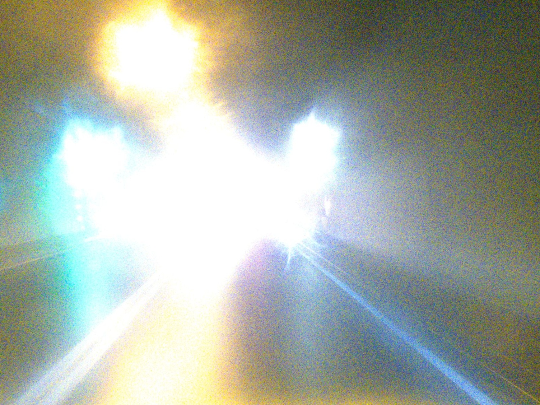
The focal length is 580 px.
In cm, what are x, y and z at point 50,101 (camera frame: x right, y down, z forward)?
(-725, -318, 1890)

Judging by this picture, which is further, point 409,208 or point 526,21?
point 409,208

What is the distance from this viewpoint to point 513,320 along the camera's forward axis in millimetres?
6819

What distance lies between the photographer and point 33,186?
61.5 feet

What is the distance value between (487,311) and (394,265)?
197 inches

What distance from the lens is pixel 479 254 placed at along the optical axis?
9.03m

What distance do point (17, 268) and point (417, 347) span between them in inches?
384

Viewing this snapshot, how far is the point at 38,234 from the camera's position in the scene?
19096 millimetres

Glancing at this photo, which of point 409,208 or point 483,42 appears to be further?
point 409,208

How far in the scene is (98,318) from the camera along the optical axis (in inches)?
285

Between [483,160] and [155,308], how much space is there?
214 inches

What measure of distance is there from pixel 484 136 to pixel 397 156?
4671mm

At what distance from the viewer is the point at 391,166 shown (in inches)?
557

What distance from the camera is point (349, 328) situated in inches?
282

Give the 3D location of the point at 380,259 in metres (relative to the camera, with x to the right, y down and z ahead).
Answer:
(2.61, 1.27, 13.80)

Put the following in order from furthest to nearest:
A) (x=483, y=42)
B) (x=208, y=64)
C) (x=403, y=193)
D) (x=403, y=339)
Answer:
1. (x=208, y=64)
2. (x=403, y=193)
3. (x=483, y=42)
4. (x=403, y=339)

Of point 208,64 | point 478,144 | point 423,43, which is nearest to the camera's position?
point 478,144

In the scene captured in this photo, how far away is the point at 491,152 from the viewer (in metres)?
8.67

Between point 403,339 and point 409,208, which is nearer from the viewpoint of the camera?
point 403,339

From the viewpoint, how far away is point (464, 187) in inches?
384

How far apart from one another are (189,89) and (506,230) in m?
13.4

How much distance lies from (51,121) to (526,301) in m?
16.9

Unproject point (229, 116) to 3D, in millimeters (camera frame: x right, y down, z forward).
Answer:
(-1817, -3685, 25868)
